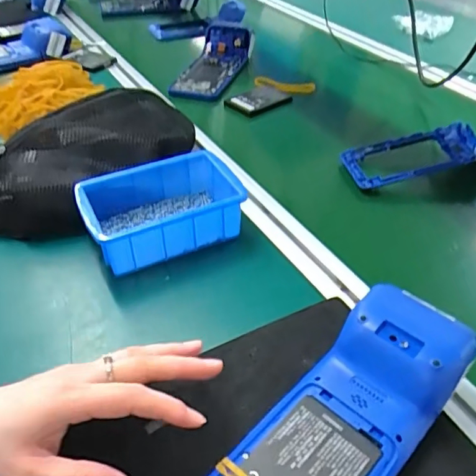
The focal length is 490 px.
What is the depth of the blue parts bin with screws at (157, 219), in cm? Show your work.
Edge pixels: (89, 234), (242, 184)
Actual size ≈ 16.1 cm
Size in the image = √((242 − 89)² + (234 − 184)²) = 161 px
Depth = focal length × actual size / size in the image = 490 × 16.1 / 161 = 49.0 cm
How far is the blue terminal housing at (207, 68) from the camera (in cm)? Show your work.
Edge pixels: (240, 25), (192, 99)
Actual size ≈ 15.6 cm
Size in the image = √((240 − 192)² + (99 − 25)²) = 88 px
Depth = focal length × actual size / size in the image = 490 × 15.6 / 88 = 86.9 cm
